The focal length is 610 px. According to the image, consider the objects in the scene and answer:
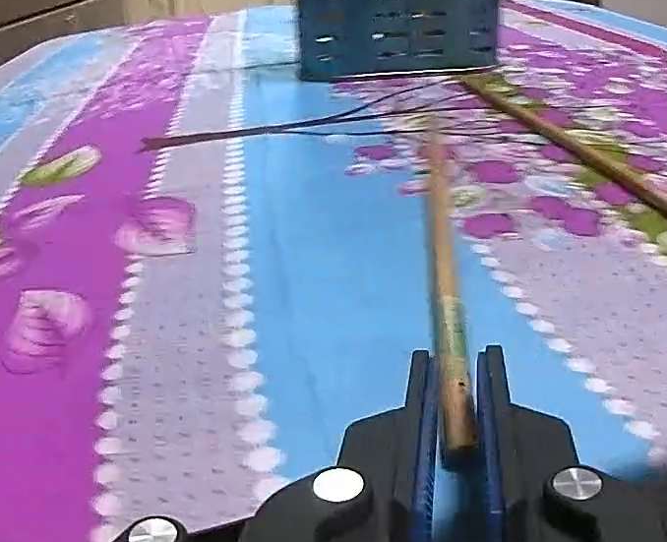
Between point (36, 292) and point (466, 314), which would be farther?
point (36, 292)

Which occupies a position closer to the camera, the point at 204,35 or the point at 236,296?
the point at 236,296

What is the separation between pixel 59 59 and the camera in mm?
578

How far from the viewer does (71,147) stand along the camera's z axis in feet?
1.026

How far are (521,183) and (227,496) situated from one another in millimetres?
170

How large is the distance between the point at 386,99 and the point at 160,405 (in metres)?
0.250

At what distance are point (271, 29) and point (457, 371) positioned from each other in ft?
1.789

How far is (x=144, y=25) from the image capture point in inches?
28.77

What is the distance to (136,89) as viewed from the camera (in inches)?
16.27

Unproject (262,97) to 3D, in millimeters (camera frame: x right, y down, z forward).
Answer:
(-46, -105, 362)

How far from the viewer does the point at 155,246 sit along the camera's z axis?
20.8 cm

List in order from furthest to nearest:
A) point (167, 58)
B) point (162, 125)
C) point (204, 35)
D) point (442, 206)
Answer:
point (204, 35), point (167, 58), point (162, 125), point (442, 206)

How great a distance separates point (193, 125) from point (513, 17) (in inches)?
17.78

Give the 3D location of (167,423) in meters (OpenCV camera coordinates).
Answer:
(-0.039, 0.036, 0.135)

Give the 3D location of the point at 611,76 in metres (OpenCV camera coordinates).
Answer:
(0.193, -0.137, 0.379)

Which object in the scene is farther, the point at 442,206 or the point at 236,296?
the point at 442,206

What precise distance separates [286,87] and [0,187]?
193mm

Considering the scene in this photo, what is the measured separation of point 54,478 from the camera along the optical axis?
120 mm

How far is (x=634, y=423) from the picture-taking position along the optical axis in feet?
0.390

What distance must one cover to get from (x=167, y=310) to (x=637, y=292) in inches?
5.41

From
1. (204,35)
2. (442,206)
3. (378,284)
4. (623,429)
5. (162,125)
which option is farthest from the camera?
(204,35)

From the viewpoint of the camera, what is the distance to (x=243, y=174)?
258 millimetres

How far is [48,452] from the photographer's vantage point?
127mm
